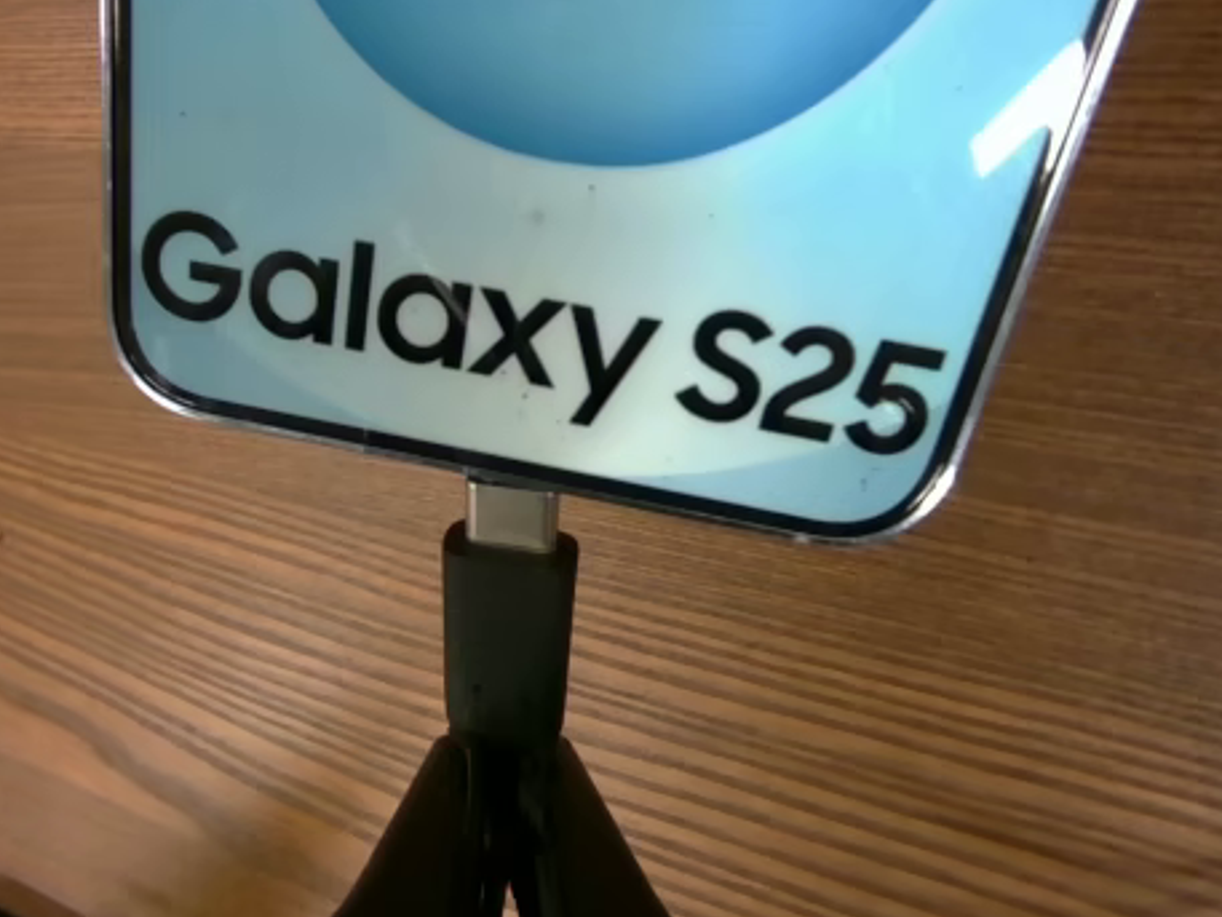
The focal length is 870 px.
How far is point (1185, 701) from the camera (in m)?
0.200
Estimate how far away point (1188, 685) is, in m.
0.199
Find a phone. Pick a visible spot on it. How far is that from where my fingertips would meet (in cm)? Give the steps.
Where the fingertips would meet: at (503, 775), depth ≈ 9.5 cm
Phone: at (570, 233), depth ≈ 6.2 cm
Ahead = object depth - fingertip depth = 6.2 - 9.5 = -3.3 cm
Right of the fingertips ≈ 0.5 cm
Down from the fingertips ≈ -5.1 cm
Distance = sqrt(ahead^2 + right^2 + down^2) = sqrt((-3.3)^2 + 0.5^2 + (-5.1)^2) = 6.1 cm
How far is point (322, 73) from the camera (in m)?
0.061
